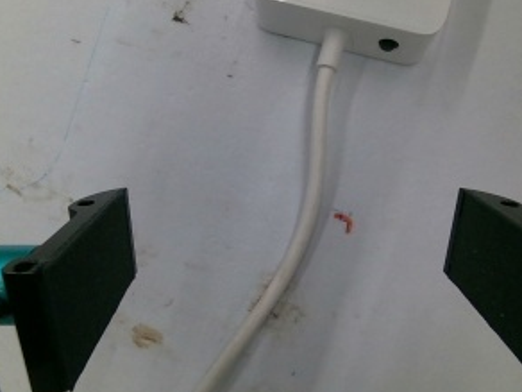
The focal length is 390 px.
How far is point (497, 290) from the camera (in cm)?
8.7
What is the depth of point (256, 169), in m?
0.194
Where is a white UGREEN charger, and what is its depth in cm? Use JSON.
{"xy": [390, 20], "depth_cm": 16.4}
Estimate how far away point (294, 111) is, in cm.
19.5
